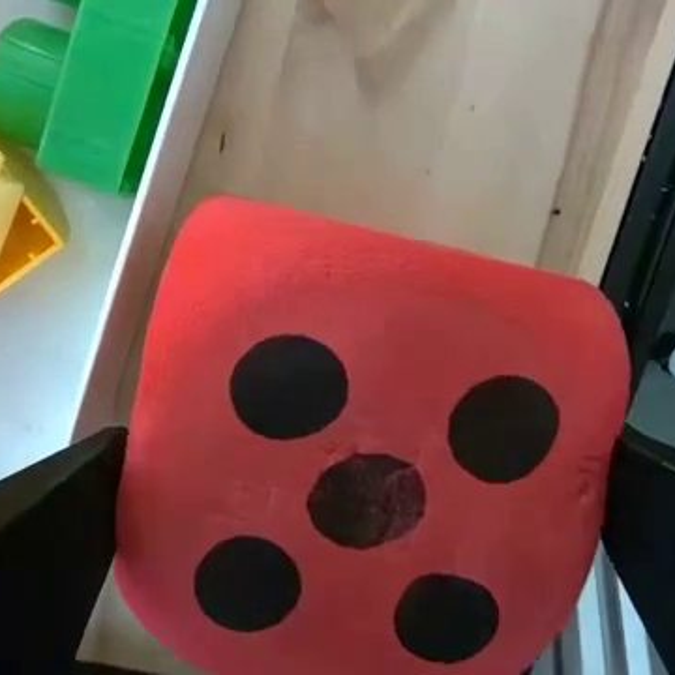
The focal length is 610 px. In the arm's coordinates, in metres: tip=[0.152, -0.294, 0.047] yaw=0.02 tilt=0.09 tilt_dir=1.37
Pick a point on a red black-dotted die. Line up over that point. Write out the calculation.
Red black-dotted die: pixel (372, 490)
Where the gripper would land: (355, 448)
Error right in the picture ≈ 0.000 m
Error up in the picture ≈ 0.004 m
Picture right, in the arm's axes = (cos(yaw), sin(yaw)) = (cos(0.02), sin(0.02)) = (1.000, 0.020)
Picture up, in the arm's axes = (-sin(yaw), cos(yaw)) = (-0.020, 1.000)
Move = error right * picture right + error up * picture up = 0.000 * (1.000, 0.020) + 0.004 * (-0.020, 1.000) = (0.000, 0.004) m
Goal = tip + move = (0.152, -0.294) + (0.000, 0.004) = (0.152, -0.290) m
Length of the move = sqrt(0.000^2 + 0.004^2) = 0.004 m
Already lined up (within 0.02 m)? 0.004 < 0.02, so yes
